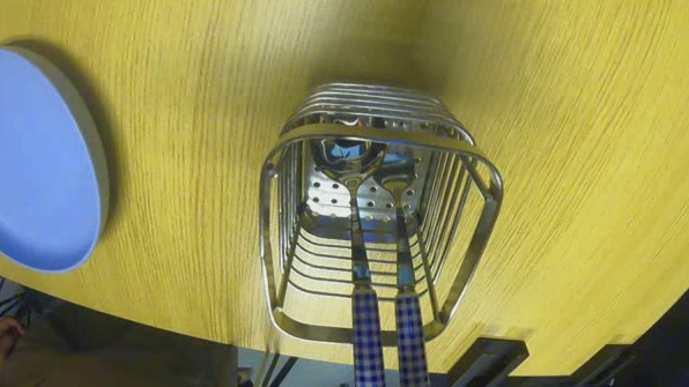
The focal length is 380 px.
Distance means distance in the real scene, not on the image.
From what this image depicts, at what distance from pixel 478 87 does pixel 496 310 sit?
20.9 cm

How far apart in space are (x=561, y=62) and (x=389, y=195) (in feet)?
0.458

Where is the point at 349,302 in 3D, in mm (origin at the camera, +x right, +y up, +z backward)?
(4, -95, -278)

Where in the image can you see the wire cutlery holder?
(311, 200)

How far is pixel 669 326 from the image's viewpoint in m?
0.280

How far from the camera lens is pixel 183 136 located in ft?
0.724

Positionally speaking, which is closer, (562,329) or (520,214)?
(520,214)

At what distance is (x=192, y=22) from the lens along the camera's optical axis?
183 millimetres

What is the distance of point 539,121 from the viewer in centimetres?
20.2

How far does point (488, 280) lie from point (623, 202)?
0.416ft

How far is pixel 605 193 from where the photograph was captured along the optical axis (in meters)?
0.222

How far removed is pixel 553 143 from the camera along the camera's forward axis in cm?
20.9

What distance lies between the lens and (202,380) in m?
0.373

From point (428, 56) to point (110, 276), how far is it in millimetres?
318

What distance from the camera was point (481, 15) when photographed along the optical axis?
0.175 metres

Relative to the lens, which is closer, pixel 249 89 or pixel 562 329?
pixel 249 89

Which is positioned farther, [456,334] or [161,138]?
[456,334]

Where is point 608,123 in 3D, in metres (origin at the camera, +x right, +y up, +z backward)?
(0.165, 0.059, -0.197)
